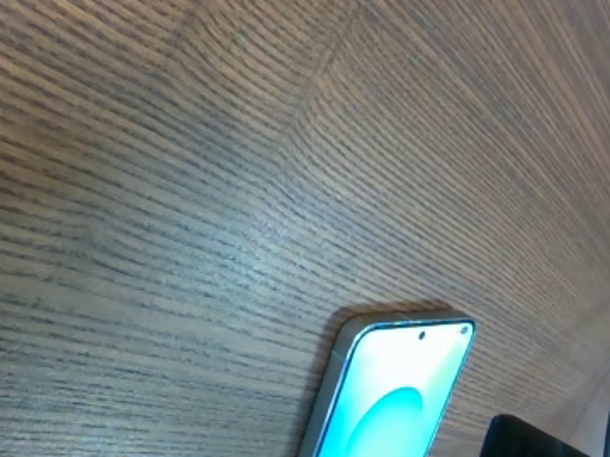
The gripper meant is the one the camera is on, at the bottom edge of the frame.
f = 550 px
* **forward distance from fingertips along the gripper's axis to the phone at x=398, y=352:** 3.1 inches.
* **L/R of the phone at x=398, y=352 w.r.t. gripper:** Right.
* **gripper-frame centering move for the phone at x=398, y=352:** Right by 2.3 inches, then down by 1.6 inches.
